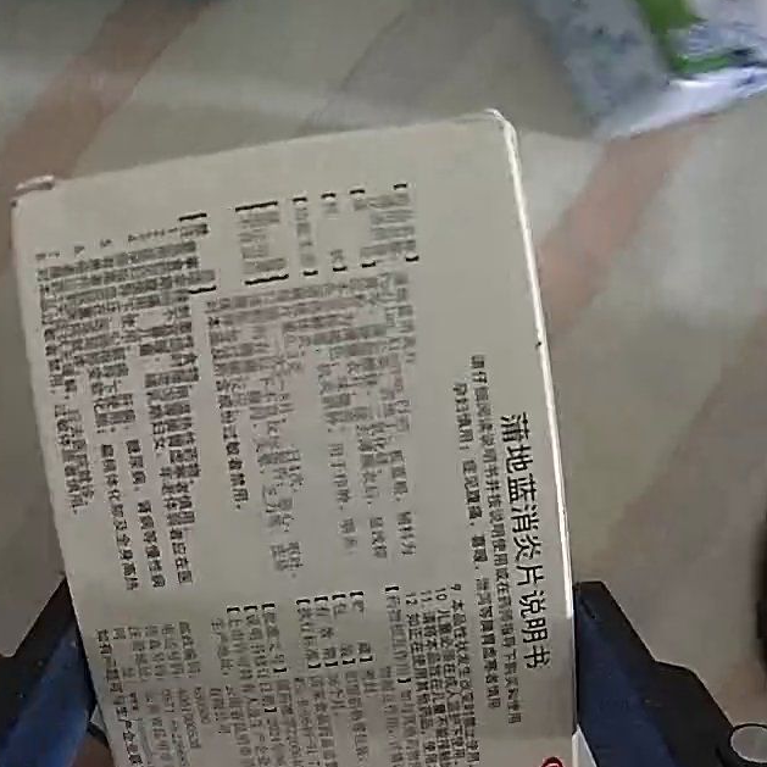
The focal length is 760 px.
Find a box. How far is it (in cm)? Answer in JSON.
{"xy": [287, 355], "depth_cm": 8.7}
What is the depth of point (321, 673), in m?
0.090
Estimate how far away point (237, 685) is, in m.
0.090
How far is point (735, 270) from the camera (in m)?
0.168
